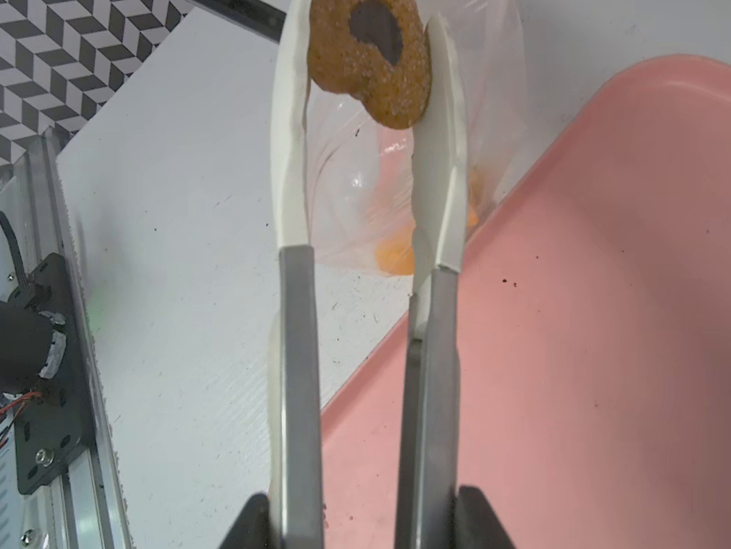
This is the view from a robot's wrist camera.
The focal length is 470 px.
Q1. Would a move to the left bring the gripper in line with the pink tray at pixel (716,278)? (Y/N)
A1. N

Q2. How far into the scene is the pink tray at pixel (716,278), counting from the camera? Answer in a sentence.
A2. The depth is 19.8 centimeters.

